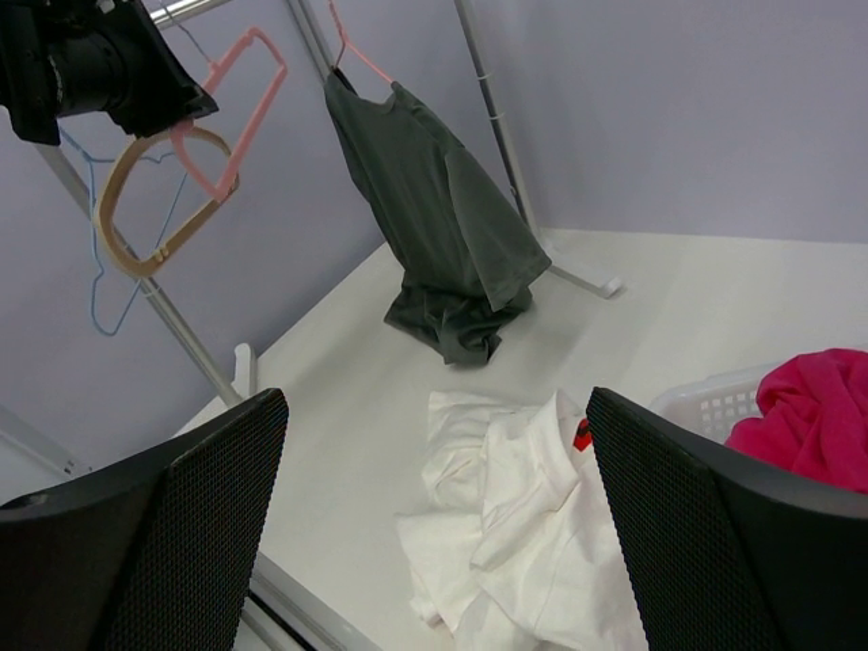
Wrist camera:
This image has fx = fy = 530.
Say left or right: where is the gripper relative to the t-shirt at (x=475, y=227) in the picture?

Left

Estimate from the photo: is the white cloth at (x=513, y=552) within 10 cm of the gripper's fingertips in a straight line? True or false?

False

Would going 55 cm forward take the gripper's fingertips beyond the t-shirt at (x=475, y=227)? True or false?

True

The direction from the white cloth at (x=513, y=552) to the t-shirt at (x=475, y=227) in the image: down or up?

Up

